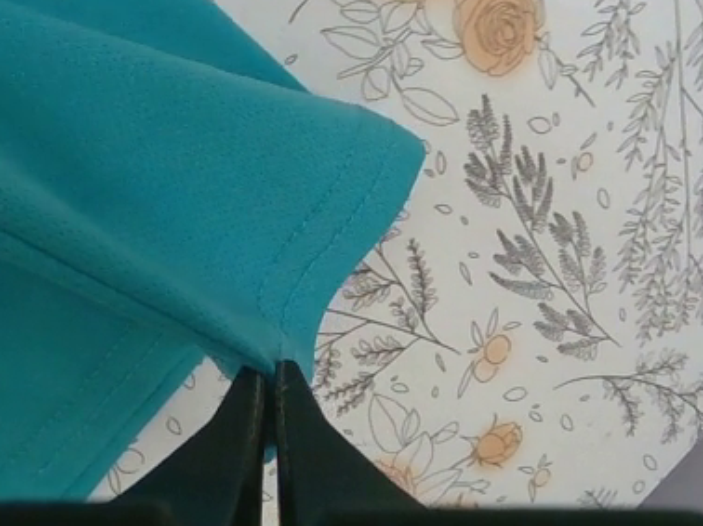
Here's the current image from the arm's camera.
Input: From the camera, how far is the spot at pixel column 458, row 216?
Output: Approximately 9.0 inches.
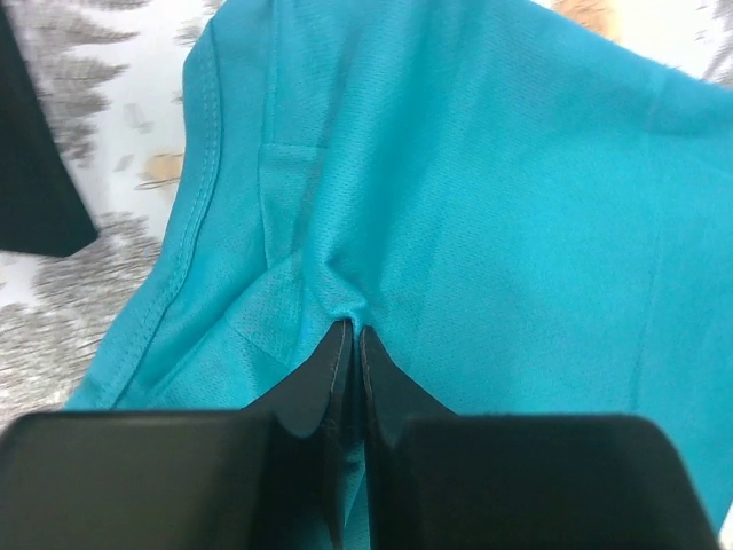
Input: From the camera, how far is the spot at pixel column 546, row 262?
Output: Approximately 6.4 inches.
